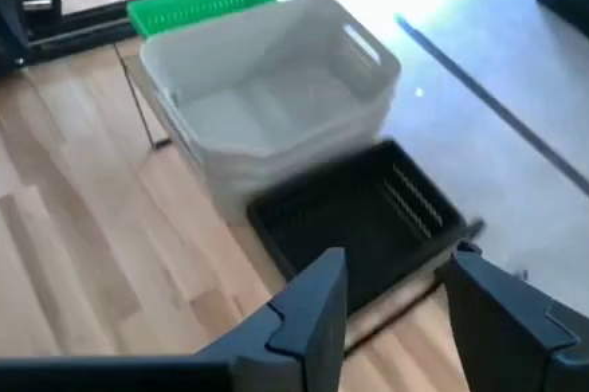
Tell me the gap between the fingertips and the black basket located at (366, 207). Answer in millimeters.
around 326 mm
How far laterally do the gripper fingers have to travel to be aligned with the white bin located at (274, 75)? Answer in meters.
0.100 m left
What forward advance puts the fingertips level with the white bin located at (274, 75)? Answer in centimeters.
around 38.7 cm
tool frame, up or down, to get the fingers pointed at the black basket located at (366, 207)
down
